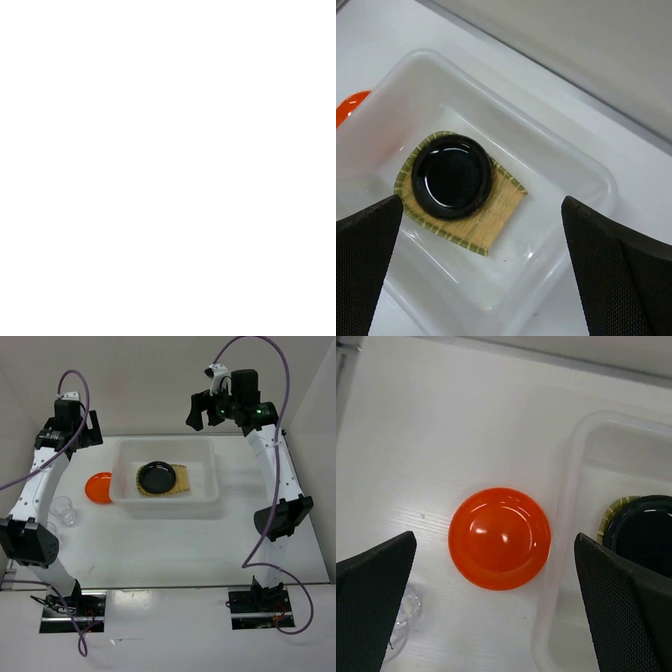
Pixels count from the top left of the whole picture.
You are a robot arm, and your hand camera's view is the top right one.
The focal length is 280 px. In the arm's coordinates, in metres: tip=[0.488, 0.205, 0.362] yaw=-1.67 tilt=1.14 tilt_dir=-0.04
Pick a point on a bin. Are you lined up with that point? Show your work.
Bin: at (580, 164)
Spot straight below the gripper: (512, 229)
Error right in the image ~ 0.099 m
Error up in the image ~ 0.078 m
Image right, in the arm's axes = (cos(yaw), sin(yaw)) = (cos(-1.67), sin(-1.67)) = (-0.099, -0.995)
Image up, in the arm's axes = (-sin(yaw), cos(yaw)) = (0.995, -0.099)
Move = error right * image right + error up * image up = 0.099 * (-0.099, -0.995) + 0.078 * (0.995, -0.099) = (0.068, -0.106) m
New position = tip + move = (0.488, 0.205) + (0.068, -0.106) = (0.556, 0.099) m
Length of the move = sqrt(0.068**2 + (-0.106)**2) = 0.126 m
Lined up (within 0.02 m)? 0.126 >= 0.02, so no
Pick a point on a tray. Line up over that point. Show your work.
Tray: at (533, 225)
Spot straight below the gripper: (512, 229)
Error right in the image ~ 0.038 m
Error up in the image ~ 0.006 m
Image right, in the arm's axes = (cos(yaw), sin(yaw)) = (cos(-1.67), sin(-1.67)) = (-0.099, -0.995)
Image up, in the arm's axes = (-sin(yaw), cos(yaw)) = (0.995, -0.099)
Move = error right * image right + error up * image up = 0.038 * (-0.099, -0.995) + 0.006 * (0.995, -0.099) = (0.002, -0.038) m
New position = tip + move = (0.488, 0.205) + (0.002, -0.038) = (0.490, 0.167) m
Length of the move = sqrt(0.002**2 + (-0.038)**2) = 0.038 m
Lined up to begin with (within 0.02 m)? 0.038 >= 0.02, so no
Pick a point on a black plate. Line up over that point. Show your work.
Black plate: at (451, 175)
Spot straight below the gripper: (512, 229)
Error right in the image ~ -0.101 m
Error up in the image ~ 0.089 m
Image right, in the arm's axes = (cos(yaw), sin(yaw)) = (cos(-1.67), sin(-1.67)) = (-0.099, -0.995)
Image up, in the arm's axes = (-sin(yaw), cos(yaw)) = (0.995, -0.099)
Move = error right * image right + error up * image up = -0.101 * (-0.099, -0.995) + 0.089 * (0.995, -0.099) = (0.099, 0.092) m
New position = tip + move = (0.488, 0.205) + (0.099, 0.092) = (0.587, 0.297) m
Length of the move = sqrt(0.099**2 + 0.092**2) = 0.135 m
Lined up to begin with (within 0.02 m)? 0.135 >= 0.02, so no
